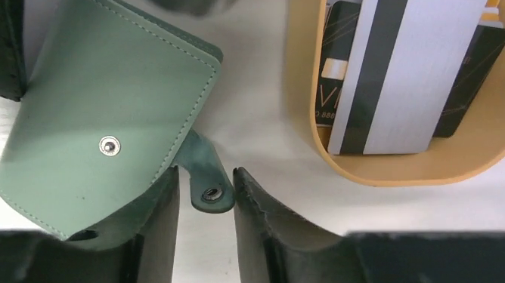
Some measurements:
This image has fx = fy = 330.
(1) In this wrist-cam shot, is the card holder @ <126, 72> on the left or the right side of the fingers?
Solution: left
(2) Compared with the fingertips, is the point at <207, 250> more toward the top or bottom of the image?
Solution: bottom
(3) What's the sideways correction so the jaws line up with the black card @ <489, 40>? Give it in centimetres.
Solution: right: 12.7
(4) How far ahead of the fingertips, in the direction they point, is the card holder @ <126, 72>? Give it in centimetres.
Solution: 2.1
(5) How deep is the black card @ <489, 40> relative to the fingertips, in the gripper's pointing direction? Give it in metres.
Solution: 0.043
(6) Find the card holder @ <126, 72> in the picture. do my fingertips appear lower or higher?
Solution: lower
